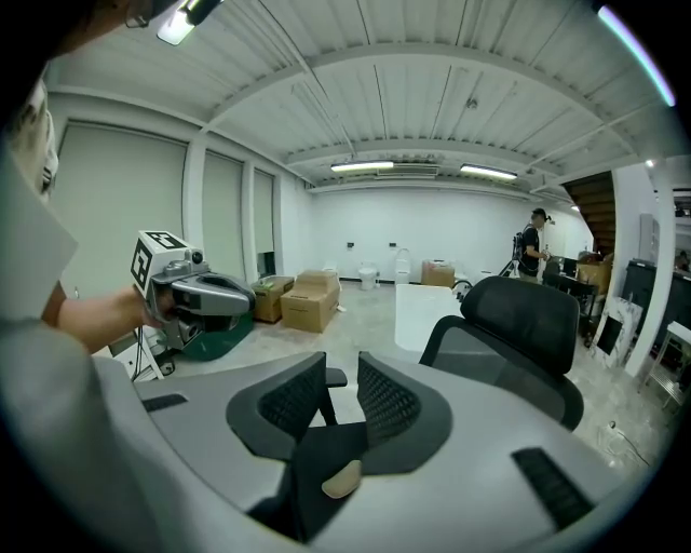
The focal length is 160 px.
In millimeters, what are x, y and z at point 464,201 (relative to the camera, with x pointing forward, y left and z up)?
(3330, -2917, 1809)

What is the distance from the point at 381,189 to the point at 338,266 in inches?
92.29

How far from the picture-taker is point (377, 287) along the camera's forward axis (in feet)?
13.151

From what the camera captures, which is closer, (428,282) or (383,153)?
(383,153)

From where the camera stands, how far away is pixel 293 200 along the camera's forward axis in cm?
348.7

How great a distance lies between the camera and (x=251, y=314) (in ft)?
6.353

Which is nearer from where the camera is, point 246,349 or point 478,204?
point 246,349

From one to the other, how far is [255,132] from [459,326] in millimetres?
3256

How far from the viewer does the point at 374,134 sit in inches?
84.37

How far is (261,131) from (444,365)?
10.803 ft

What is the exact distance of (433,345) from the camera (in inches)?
21.61

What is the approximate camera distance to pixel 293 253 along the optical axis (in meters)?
3.654

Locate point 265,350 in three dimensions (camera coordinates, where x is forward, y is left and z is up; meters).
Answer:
(1.629, 0.917, -0.853)

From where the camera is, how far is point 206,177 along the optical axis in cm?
165.5

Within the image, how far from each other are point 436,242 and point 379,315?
2.550 m

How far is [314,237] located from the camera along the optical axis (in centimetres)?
455.4

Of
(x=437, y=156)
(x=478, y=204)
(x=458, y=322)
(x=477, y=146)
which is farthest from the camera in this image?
(x=478, y=204)

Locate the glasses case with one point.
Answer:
[341, 477]
